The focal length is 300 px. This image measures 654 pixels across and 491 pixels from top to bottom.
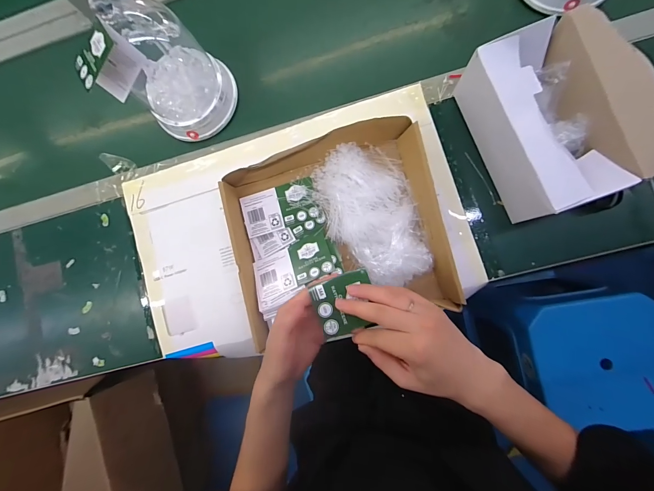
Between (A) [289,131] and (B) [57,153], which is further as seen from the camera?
(B) [57,153]

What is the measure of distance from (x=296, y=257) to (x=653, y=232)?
1.741 ft

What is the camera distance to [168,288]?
0.524 metres

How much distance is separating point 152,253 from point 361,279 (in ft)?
1.300

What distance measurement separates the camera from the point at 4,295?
1.873ft

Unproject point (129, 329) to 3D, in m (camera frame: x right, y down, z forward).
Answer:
(-0.347, 0.147, 0.529)

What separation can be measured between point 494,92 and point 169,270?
0.562 metres

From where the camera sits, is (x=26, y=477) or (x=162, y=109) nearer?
(x=162, y=109)

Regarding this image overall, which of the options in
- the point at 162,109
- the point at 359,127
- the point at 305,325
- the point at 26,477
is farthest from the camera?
the point at 26,477

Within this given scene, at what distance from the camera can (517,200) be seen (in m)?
0.425

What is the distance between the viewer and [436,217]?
1.397 feet

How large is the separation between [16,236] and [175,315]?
0.353 meters

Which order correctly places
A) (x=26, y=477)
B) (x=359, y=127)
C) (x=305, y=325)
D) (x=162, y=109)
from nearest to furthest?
(x=305, y=325) < (x=359, y=127) < (x=162, y=109) < (x=26, y=477)

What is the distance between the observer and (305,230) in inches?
19.18

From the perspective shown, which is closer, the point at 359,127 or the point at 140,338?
the point at 359,127

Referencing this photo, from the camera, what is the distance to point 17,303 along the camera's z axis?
0.581m

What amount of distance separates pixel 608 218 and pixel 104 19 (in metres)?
0.721

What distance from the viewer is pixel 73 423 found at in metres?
0.930

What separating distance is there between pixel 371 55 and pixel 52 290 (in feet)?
2.339

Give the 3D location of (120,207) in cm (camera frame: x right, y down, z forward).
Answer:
(-37.5, -6.9, 54.9)

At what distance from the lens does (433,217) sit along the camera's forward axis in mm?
431

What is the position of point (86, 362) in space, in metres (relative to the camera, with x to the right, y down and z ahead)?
(-0.427, 0.209, 0.538)

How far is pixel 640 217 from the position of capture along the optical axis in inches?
17.42
